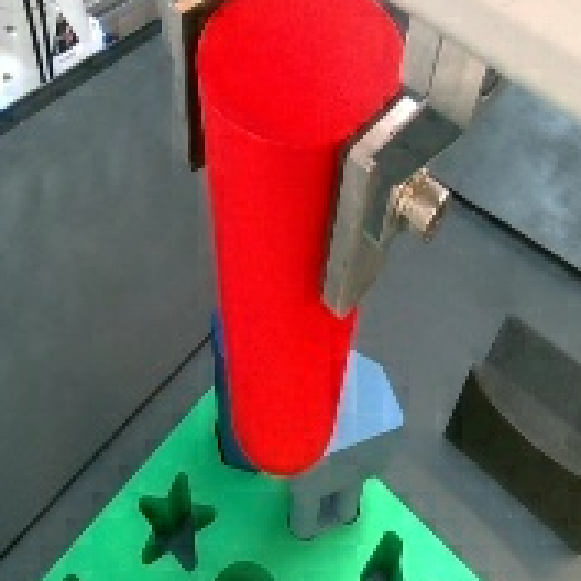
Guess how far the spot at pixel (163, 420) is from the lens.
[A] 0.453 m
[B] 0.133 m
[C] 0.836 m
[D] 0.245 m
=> [A] 0.453 m
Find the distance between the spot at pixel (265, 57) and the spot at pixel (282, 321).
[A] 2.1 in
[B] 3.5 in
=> [A] 2.1 in
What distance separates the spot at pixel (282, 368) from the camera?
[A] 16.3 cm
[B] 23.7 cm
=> [A] 16.3 cm
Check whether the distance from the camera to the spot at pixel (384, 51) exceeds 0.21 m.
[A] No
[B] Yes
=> [A] No
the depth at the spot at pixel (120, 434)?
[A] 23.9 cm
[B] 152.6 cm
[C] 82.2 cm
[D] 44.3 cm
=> [D] 44.3 cm
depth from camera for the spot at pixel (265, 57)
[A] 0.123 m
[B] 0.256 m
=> [A] 0.123 m
